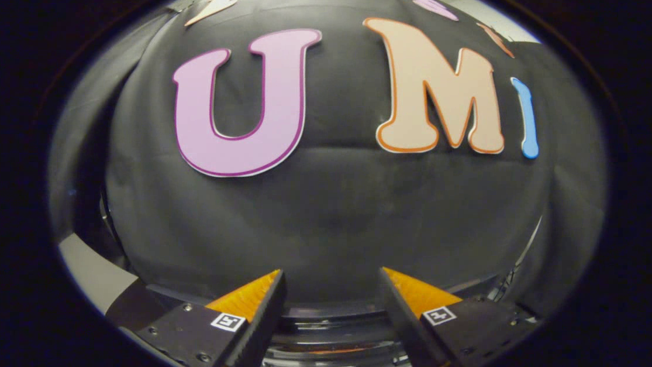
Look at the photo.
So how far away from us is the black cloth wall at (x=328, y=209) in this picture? It's 11.6 in away.
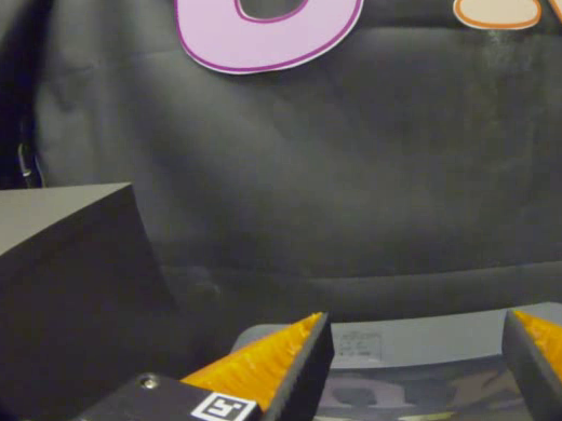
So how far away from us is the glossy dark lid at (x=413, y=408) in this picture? It's 9.5 in away.
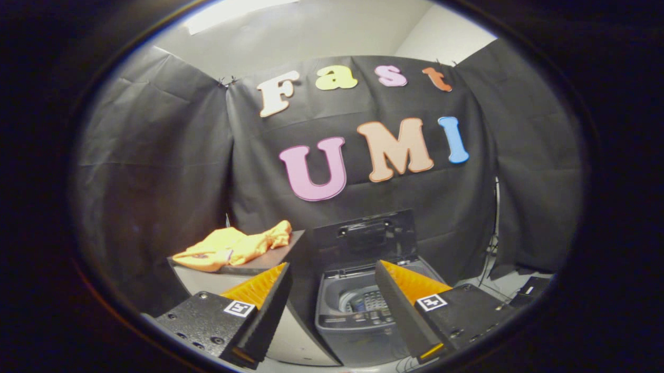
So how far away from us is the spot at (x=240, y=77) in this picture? It's 32.2 in away.
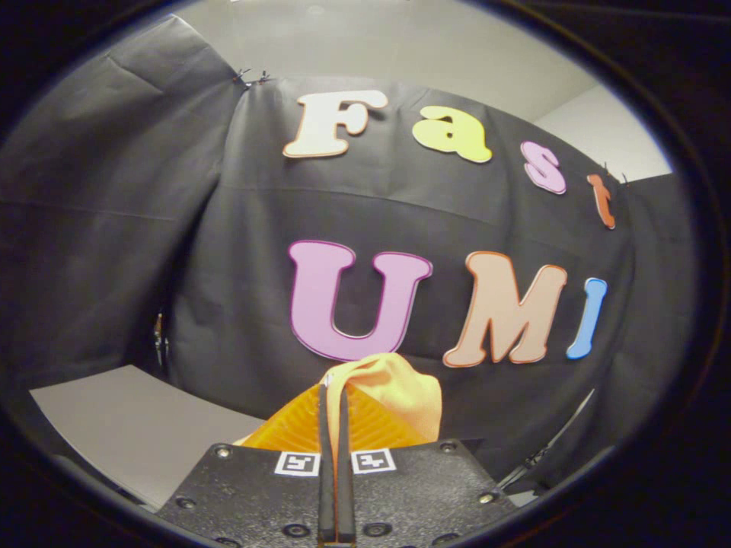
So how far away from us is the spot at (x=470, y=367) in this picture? It's 19.9 in away.
